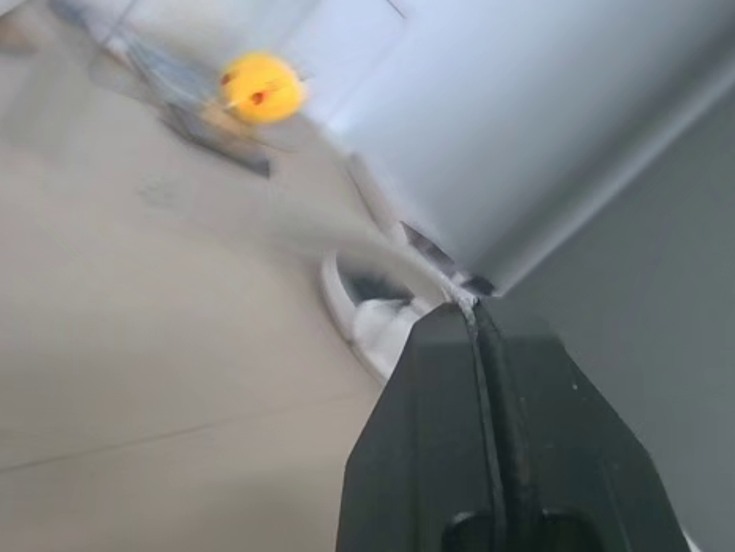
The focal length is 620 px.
### How far away does pixel (x=533, y=29) sit from the point where this was shot (cm)?
85.3cm

### Work out how far pixel (x=379, y=60) is from the camera's viewpoint. In cm, please.
73.3cm

### Give me the direct distance from pixel (x=429, y=360) to pixel (x=63, y=19). In cm, please.
50.6cm

### Kindly provide the distance between pixel (x=533, y=29) and pixel (x=541, y=385). In cm, please.
88.7cm

